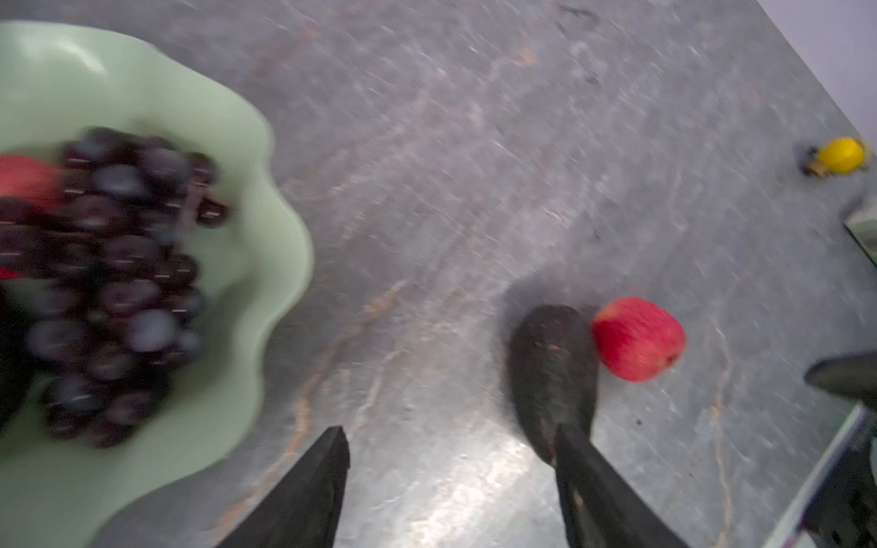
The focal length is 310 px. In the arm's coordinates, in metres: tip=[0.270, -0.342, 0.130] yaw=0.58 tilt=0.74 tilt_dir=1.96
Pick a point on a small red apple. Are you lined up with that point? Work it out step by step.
Small red apple: pixel (637, 334)
Spot straight below the gripper: (408, 399)
Error right in the picture ≈ 0.137 m
Error up in the picture ≈ 0.038 m
Picture right, in the arm's axes = (cos(yaw), sin(yaw)) = (cos(0.58), sin(0.58)) = (0.836, 0.548)
Picture up, in the arm's axes = (-sin(yaw), cos(yaw)) = (-0.548, 0.836)
Move = error right × picture right + error up × picture up = 0.137 × (0.836, 0.548) + 0.038 × (-0.548, 0.836) = (0.094, 0.107) m
Target = tip + move = (0.270, -0.342) + (0.094, 0.107) = (0.364, -0.235) m
Length of the move = √(0.094² + 0.107²) = 0.142 m
Lined up (within 0.02 m)? 0.142 ≥ 0.02, so no
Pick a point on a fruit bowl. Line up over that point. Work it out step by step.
Fruit bowl: pixel (80, 78)
Spot straight below the gripper: (408, 399)
Error right in the picture ≈ -0.179 m
Error up in the picture ≈ 0.158 m
Picture right, in the arm's axes = (cos(yaw), sin(yaw)) = (cos(0.58), sin(0.58)) = (0.836, 0.548)
Picture up, in the arm's axes = (-sin(yaw), cos(yaw)) = (-0.548, 0.836)
Move = error right × picture right + error up × picture up = -0.179 × (0.836, 0.548) + 0.158 × (-0.548, 0.836) = (-0.236, 0.034) m
Target = tip + move = (0.270, -0.342) + (-0.236, 0.034) = (0.034, -0.308) m
Length of the move = √((-0.236)² + 0.034²) = 0.238 m
Lined up before the move (within 0.02 m)? 0.238 ≥ 0.02, so no
